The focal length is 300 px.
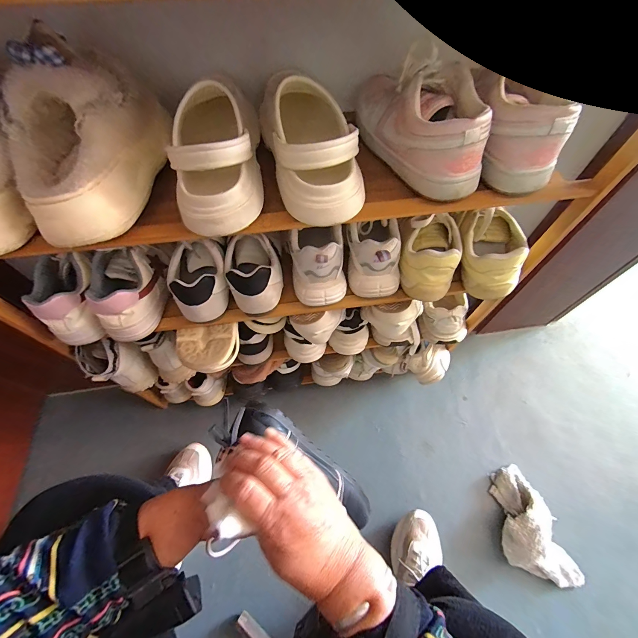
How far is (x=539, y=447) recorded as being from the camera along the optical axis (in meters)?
0.79

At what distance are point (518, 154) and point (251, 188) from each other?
0.939 feet

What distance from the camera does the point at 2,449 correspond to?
0.71 metres

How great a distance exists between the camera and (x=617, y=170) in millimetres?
334

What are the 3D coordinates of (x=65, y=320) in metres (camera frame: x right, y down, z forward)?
(-0.363, 0.002, 0.428)

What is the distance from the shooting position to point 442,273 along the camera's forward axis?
452mm

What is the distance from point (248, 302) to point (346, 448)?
52.1 cm

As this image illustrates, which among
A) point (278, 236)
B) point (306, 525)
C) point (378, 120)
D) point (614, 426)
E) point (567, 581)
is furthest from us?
point (614, 426)

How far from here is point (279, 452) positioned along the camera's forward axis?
0.28 m

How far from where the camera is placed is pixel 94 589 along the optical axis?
0.814 ft

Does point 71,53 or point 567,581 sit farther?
point 567,581

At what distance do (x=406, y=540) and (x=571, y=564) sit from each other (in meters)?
0.37

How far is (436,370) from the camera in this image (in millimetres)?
730

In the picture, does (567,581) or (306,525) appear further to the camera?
(567,581)

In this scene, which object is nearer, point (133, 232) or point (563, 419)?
point (133, 232)

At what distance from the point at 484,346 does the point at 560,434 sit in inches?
11.18

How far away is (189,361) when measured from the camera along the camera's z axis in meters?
0.47

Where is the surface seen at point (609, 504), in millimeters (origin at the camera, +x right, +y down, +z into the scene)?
(691, 441, 712)

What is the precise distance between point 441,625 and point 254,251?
50.2 centimetres

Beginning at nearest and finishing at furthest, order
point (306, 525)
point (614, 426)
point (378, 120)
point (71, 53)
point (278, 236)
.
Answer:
point (306, 525)
point (71, 53)
point (378, 120)
point (278, 236)
point (614, 426)

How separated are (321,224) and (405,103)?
0.517 ft

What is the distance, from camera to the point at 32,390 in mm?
791

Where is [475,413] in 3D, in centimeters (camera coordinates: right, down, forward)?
(43.4, 26.1, 82.6)
